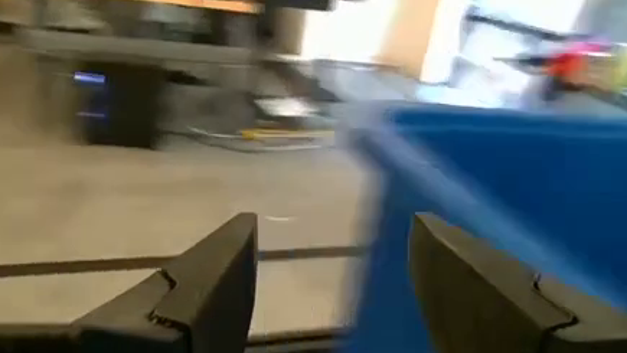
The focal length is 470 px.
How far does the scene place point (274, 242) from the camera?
6.367 ft

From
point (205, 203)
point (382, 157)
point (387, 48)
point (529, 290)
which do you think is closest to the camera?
point (529, 290)

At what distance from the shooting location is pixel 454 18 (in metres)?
4.365

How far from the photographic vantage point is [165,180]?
7.310 ft

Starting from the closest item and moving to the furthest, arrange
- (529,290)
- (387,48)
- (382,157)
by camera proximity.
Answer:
(529,290)
(382,157)
(387,48)

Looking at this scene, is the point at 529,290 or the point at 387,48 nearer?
the point at 529,290

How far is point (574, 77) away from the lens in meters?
2.325

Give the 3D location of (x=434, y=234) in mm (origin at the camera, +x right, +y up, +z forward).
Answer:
(24, -11, 93)

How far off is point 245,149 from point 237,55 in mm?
594

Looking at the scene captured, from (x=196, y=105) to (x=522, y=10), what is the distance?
283.7cm

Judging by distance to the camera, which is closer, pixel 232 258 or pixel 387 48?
pixel 232 258

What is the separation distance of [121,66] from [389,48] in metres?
2.912

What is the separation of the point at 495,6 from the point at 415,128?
14.792 ft

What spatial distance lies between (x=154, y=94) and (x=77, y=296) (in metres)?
1.304

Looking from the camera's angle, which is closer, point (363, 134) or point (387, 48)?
point (363, 134)

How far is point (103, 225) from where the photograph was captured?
181.9 centimetres

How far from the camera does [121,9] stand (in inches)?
106.27

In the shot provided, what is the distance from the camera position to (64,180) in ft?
6.752

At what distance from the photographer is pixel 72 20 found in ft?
8.452

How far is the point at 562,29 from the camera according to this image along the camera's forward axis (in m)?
3.646

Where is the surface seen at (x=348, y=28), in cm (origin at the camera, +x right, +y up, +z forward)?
(33.5, 146.4, 454.9)

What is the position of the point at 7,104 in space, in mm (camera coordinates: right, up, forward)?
(-1847, 435, 2697)

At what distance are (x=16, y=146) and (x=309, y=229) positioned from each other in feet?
5.002
